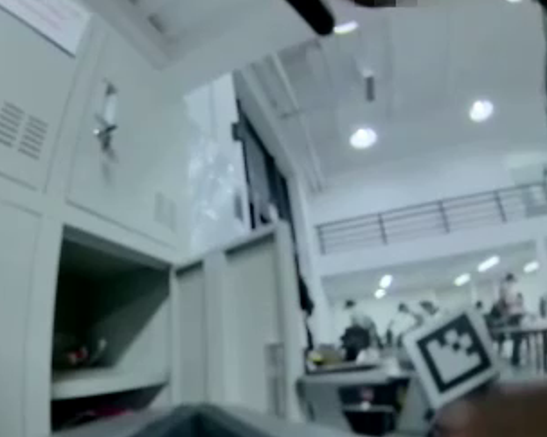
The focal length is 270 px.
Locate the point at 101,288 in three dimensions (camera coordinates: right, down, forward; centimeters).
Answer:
(-41.9, 16.5, 55.5)

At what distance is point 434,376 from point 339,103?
5838 mm

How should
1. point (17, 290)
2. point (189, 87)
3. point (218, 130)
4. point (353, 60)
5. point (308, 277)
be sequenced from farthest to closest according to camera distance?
point (308, 277) > point (353, 60) > point (218, 130) > point (189, 87) > point (17, 290)

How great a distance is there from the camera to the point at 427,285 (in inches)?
250.15

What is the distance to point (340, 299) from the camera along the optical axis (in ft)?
22.767

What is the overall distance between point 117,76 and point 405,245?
22.206ft

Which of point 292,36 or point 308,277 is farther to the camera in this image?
point 308,277

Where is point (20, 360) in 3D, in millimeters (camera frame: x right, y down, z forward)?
(-244, 135, 163)

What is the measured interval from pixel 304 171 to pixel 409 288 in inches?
147.15

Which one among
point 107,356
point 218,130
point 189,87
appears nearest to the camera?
point 107,356

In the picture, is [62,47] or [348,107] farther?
[348,107]

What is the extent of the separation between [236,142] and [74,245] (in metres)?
2.294

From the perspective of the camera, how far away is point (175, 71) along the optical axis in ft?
4.593

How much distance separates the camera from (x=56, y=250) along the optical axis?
247 millimetres

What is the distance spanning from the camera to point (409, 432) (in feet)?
0.601

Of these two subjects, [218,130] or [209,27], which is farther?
[218,130]

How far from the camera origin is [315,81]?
15.949ft

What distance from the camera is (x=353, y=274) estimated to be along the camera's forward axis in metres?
6.432

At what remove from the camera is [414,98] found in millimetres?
5592

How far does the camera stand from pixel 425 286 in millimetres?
6337

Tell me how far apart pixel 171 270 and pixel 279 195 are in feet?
16.910

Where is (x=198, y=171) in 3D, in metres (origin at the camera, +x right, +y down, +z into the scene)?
(-0.237, -0.159, 0.868)

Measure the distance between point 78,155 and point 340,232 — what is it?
667.9 cm
